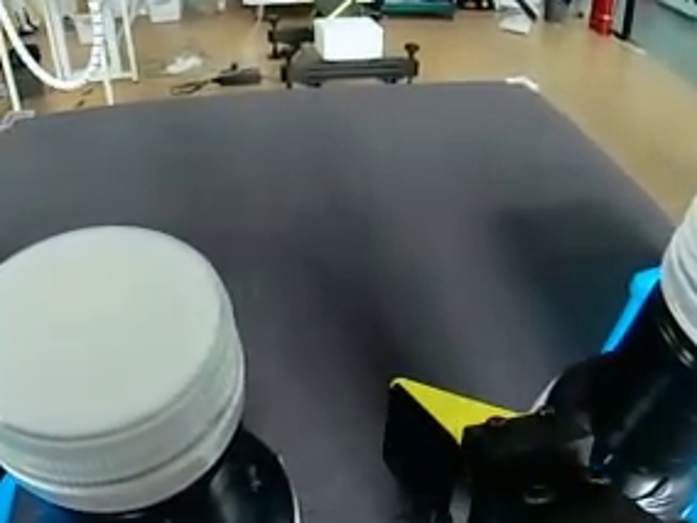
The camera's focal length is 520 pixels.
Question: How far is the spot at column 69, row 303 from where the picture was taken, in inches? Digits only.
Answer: 2.4

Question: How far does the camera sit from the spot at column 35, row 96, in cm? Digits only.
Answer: 232.3

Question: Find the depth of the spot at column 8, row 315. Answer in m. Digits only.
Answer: 0.059

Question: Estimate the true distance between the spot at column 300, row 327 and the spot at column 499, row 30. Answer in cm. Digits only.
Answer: 368.7

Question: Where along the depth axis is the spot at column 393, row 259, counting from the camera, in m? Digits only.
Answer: 0.377

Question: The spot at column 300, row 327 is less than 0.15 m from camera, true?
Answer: no

